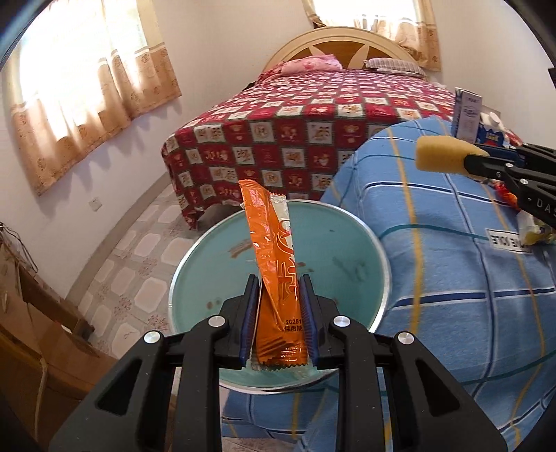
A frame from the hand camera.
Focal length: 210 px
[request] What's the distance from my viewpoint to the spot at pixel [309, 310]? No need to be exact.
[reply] The spot at pixel [309, 310] appears at a camera distance of 9cm.
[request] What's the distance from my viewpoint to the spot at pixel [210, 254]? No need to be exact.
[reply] The spot at pixel [210, 254] appears at a camera distance of 26cm.
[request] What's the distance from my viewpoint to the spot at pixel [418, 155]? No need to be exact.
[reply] The spot at pixel [418, 155] appears at a camera distance of 15cm.
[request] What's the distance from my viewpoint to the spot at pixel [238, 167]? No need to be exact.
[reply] The spot at pixel [238, 167] appears at a camera distance of 82cm.
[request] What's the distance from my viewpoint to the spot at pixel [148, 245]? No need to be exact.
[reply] The spot at pixel [148, 245] appears at a camera distance of 120cm.
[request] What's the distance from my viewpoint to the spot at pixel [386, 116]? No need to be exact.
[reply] The spot at pixel [386, 116] appears at a camera distance of 51cm.
